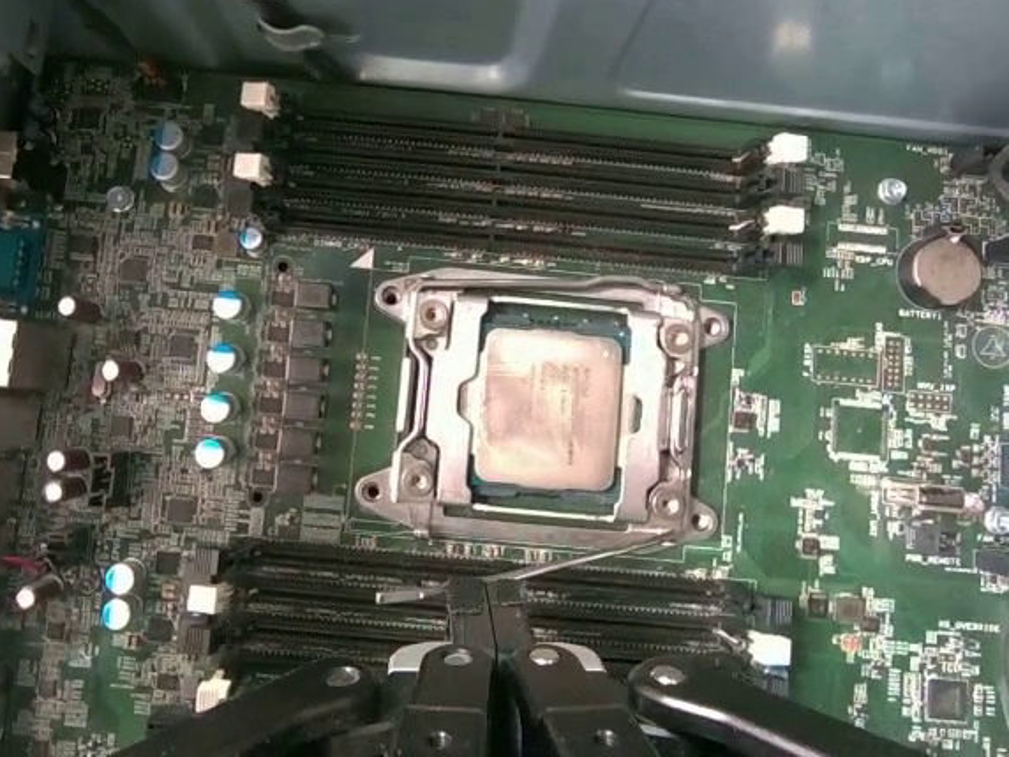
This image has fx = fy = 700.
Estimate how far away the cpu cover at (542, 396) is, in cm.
19.7
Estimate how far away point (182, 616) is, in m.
0.179
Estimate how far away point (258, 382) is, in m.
0.200
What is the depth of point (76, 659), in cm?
19.2
